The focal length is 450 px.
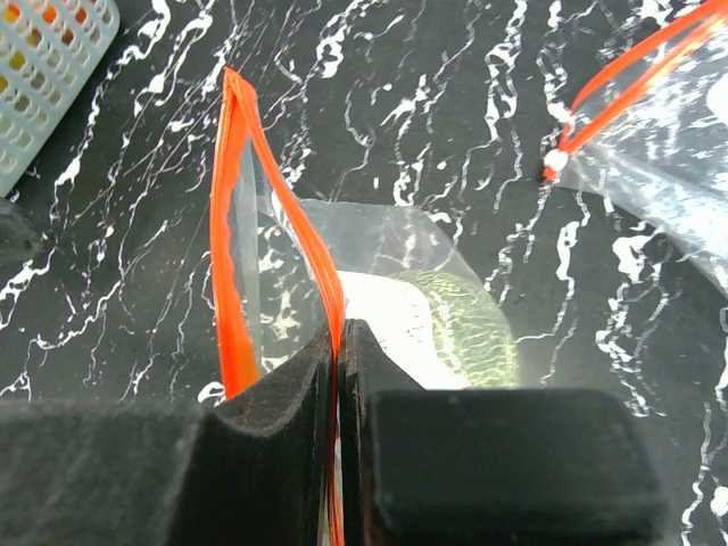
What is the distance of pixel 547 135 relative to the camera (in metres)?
0.40

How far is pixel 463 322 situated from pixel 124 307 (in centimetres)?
27.3

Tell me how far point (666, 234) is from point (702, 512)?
0.21m

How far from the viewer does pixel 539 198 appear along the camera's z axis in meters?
0.38

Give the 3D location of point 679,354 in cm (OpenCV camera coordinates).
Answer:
(25.0, 6.1, 35.2)

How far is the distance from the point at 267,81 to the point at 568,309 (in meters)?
0.33

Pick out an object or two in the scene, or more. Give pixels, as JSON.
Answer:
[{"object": "clear plastic zip-top bag", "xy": [382, 243]}]

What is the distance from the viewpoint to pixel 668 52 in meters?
0.33

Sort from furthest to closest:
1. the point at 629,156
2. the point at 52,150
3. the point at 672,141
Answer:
the point at 52,150 → the point at 629,156 → the point at 672,141

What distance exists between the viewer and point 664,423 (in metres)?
0.34

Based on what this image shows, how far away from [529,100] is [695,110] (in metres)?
0.13

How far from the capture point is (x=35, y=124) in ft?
1.19

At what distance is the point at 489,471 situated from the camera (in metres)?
0.04

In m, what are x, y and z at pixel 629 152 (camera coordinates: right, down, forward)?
(0.216, -0.101, 0.362)

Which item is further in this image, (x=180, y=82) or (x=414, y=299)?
(x=180, y=82)

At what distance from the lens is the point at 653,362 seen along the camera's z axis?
0.35 m

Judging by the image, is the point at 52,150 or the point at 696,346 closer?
the point at 696,346

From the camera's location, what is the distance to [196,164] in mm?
387
